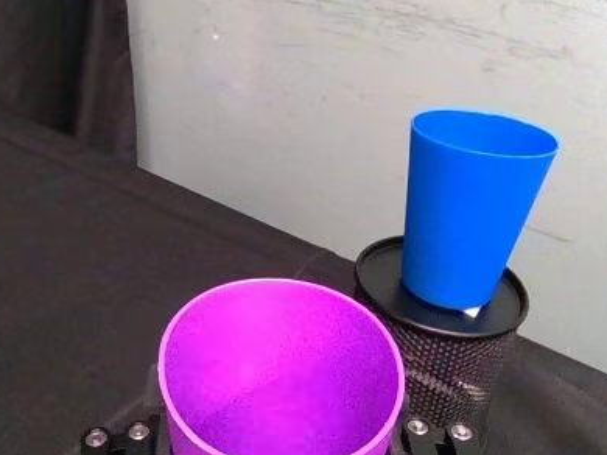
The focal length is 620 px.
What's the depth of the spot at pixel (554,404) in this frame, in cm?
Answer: 38.8 centimetres
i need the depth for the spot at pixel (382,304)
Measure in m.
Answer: 0.298 metres
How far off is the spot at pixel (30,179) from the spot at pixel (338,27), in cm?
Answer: 40.3 centimetres
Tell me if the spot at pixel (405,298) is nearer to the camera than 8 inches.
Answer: No
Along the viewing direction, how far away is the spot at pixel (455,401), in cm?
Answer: 30.6 centimetres
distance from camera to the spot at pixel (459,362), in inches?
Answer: 11.5 inches
